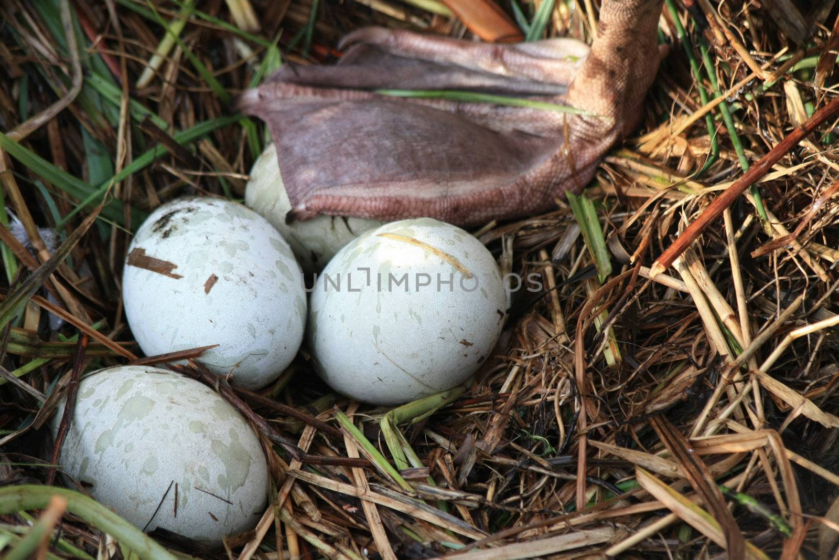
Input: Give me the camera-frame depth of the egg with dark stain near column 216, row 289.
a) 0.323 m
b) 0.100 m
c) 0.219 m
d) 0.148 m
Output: a)
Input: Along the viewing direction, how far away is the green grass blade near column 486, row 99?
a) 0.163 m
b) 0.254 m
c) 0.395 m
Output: c)
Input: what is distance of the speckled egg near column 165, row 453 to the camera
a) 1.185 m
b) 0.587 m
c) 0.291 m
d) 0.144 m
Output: c)
